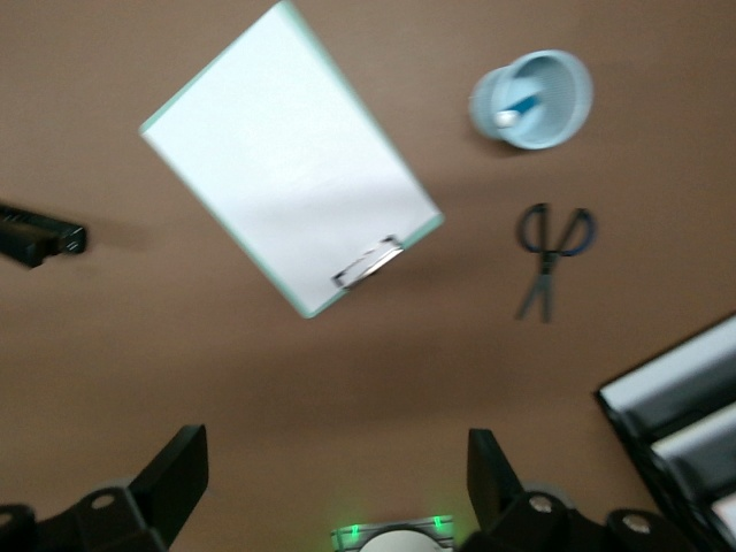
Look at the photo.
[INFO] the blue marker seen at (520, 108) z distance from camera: 51.7 centimetres
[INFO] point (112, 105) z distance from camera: 51.2 centimetres
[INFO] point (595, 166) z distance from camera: 54.9 centimetres
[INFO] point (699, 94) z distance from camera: 52.6 centimetres
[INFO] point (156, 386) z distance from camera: 62.8 centimetres
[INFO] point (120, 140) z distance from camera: 52.4 centimetres
